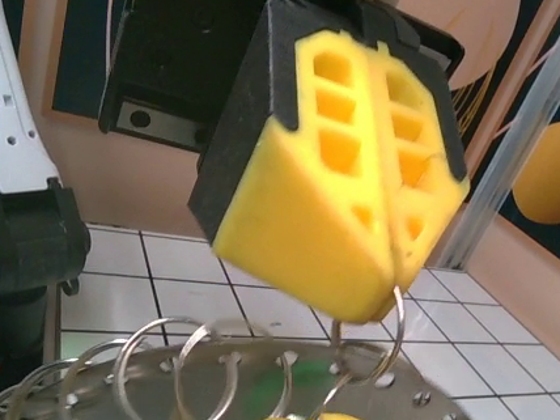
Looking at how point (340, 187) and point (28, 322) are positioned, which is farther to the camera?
point (28, 322)

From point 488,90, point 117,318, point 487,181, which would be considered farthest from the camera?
point 487,181

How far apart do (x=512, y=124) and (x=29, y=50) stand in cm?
75.8

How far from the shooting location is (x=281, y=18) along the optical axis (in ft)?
0.380

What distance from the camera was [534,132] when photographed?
2.976 feet

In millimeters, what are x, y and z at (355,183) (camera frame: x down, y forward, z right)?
(-5, 99, 14)

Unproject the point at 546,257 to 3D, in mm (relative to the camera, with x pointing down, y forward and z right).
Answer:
(80, 856, 451)

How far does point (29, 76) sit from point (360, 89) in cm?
62.2

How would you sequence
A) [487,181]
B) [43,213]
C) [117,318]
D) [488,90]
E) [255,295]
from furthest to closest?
[487,181]
[488,90]
[255,295]
[117,318]
[43,213]

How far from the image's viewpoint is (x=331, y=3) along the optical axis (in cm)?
13.8

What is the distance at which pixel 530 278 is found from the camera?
87.4 cm

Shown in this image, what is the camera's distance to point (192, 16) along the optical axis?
134mm

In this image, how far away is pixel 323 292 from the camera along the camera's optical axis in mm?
99

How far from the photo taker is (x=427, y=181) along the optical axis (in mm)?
114

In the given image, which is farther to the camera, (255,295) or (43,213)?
(255,295)

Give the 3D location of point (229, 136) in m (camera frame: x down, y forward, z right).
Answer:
(-0.016, 0.119, -0.011)

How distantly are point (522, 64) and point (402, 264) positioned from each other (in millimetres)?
894

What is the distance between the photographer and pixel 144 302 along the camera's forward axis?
0.556 metres

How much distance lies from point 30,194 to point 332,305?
0.336 metres

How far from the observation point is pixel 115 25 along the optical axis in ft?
2.086

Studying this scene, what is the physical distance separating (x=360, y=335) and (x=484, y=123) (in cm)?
47.6

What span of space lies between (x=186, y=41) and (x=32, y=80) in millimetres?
579

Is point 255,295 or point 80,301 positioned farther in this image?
point 255,295
